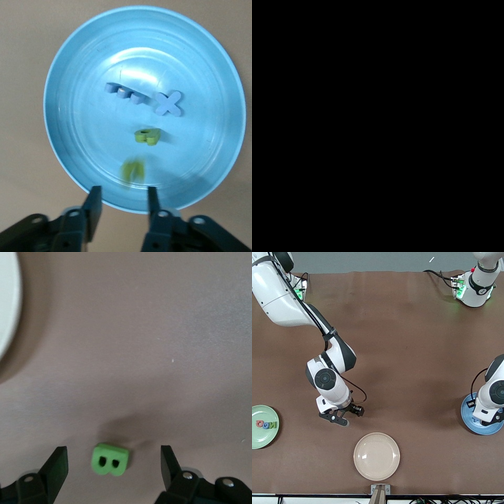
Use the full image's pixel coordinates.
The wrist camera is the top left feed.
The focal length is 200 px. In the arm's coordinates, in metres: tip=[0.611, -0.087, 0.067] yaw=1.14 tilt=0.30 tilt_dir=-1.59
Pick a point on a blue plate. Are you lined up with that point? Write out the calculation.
Blue plate: at (79, 136)
Where the gripper would land: (142, 173)
Offset right in the picture ≈ -0.073 m
Offset up in the picture ≈ 0.038 m
Picture right, in the arm's axes = (cos(yaw), sin(yaw)) = (cos(1.14), sin(1.14)) = (0.418, 0.909)
Picture up, in the arm's axes = (-sin(yaw), cos(yaw)) = (-0.909, 0.418)
Move = offset right × picture right + offset up × picture up = -0.073 × (0.418, 0.909) + 0.038 × (-0.909, 0.418) = (-0.065, -0.050) m
Goal = tip + move = (0.611, -0.087) + (-0.065, -0.050) = (0.546, -0.137) m
Length of the move = √((-0.065)² + (-0.050)²) = 0.082 m
Lined up (within 0.02 m)? 0.082 ≥ 0.02, so no
